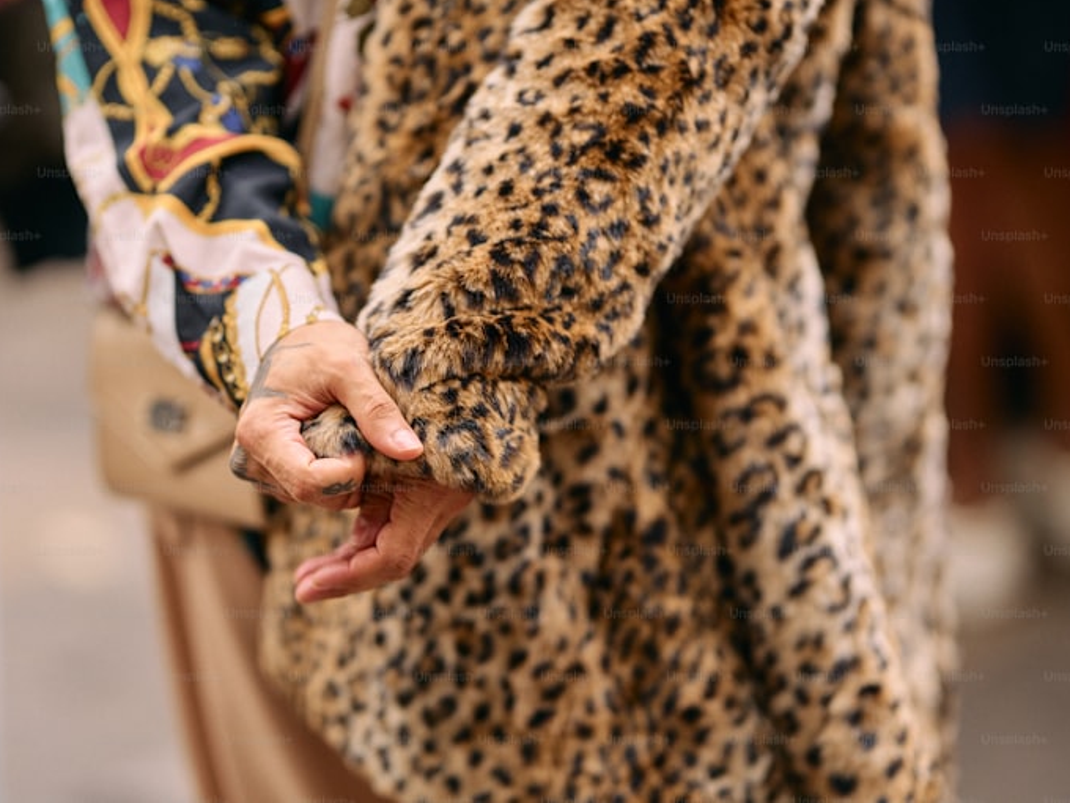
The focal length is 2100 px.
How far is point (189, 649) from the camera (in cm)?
129.4
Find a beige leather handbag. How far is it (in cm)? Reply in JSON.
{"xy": [162, 429], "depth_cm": 119.7}
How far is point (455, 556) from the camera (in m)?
1.055
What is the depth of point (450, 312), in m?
0.923
